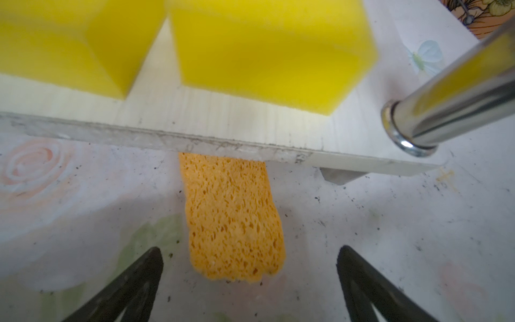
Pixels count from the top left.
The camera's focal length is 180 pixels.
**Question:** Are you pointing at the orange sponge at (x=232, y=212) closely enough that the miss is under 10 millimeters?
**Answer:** no

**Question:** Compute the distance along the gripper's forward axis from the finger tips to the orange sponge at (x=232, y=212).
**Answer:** 1.2 centimeters

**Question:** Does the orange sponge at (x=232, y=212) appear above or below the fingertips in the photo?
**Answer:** above

